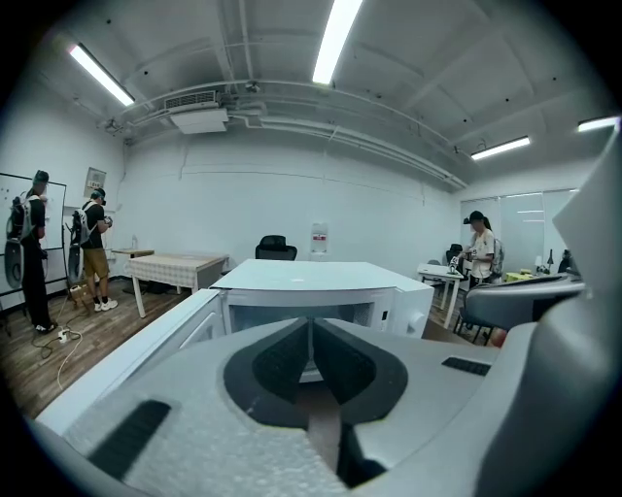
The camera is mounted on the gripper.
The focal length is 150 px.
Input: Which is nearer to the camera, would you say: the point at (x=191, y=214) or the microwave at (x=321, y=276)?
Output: Going with the microwave at (x=321, y=276).
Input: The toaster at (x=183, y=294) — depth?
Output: I can't spot any toaster.
